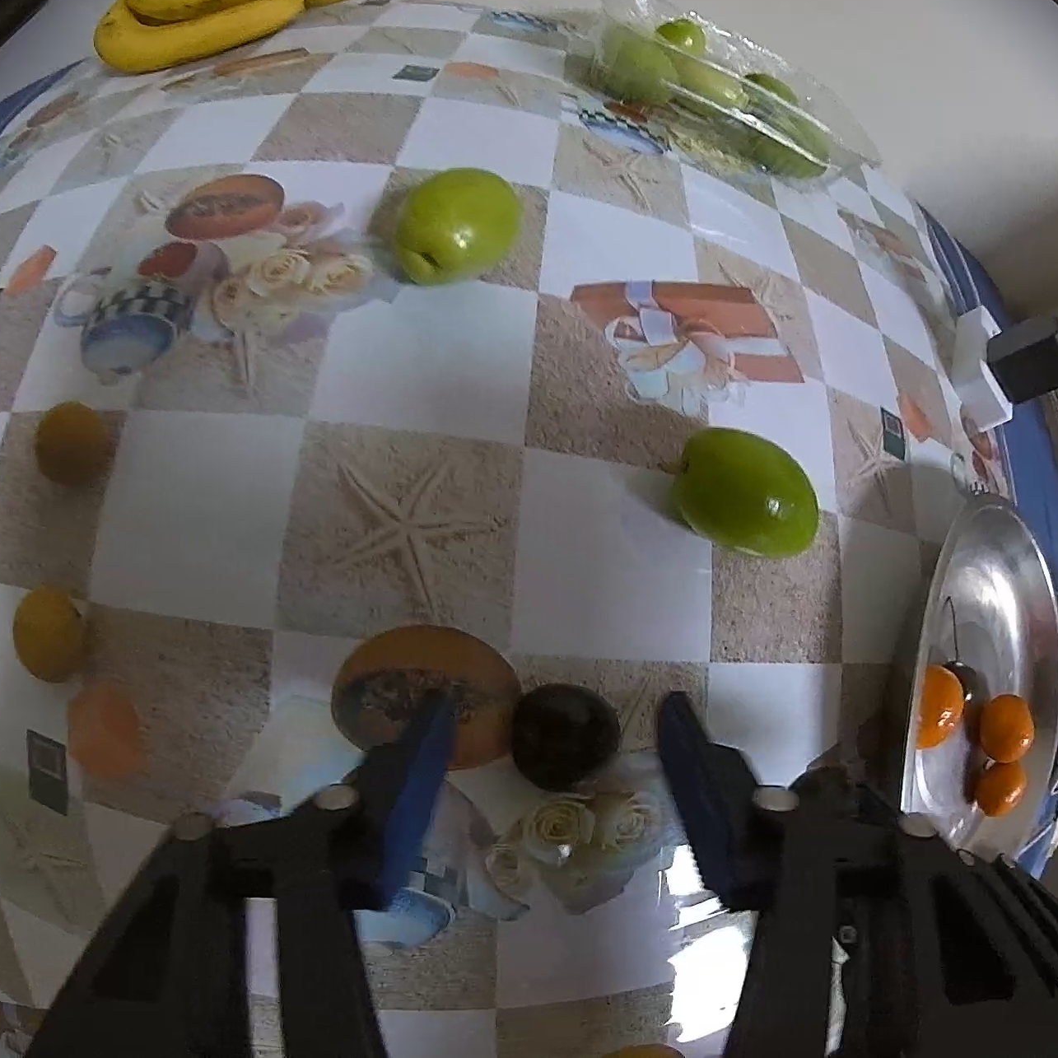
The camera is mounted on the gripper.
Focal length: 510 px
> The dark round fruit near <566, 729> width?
about 2.8 cm
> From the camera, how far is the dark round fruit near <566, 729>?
about 12.1 cm
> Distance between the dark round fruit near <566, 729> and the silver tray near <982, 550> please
about 26.5 cm
